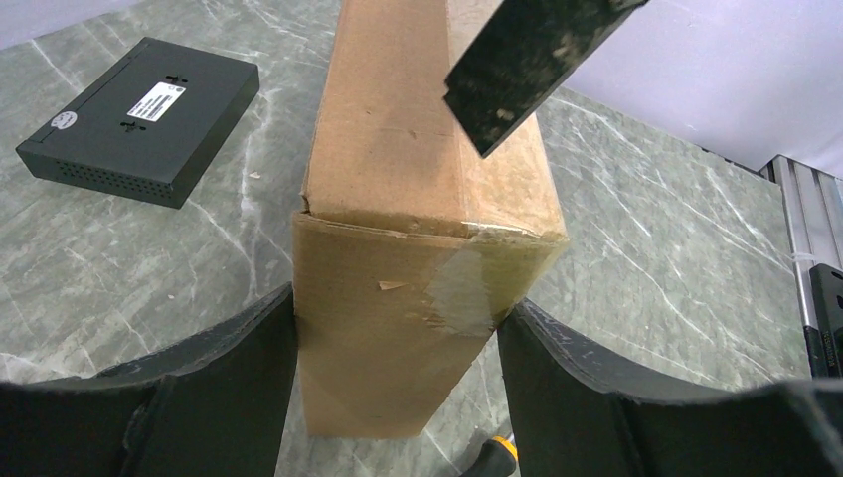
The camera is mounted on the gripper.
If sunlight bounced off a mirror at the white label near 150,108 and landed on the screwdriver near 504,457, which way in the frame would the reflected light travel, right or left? right
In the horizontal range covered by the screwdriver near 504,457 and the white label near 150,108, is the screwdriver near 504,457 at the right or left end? right
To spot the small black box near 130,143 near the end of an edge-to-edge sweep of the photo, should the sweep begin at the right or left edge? right
